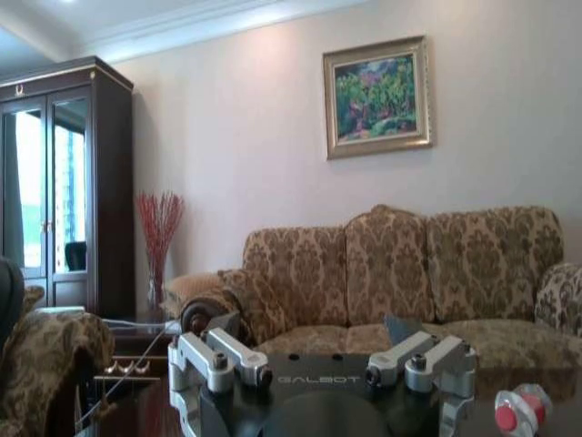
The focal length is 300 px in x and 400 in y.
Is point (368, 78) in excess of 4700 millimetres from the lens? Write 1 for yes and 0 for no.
0
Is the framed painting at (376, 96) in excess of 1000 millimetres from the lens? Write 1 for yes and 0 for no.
1
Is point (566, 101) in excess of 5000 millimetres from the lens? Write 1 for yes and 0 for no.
0
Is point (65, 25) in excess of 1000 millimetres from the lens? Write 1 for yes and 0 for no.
1
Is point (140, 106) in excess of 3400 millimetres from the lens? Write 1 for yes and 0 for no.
0
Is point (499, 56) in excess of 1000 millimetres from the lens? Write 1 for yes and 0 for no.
1
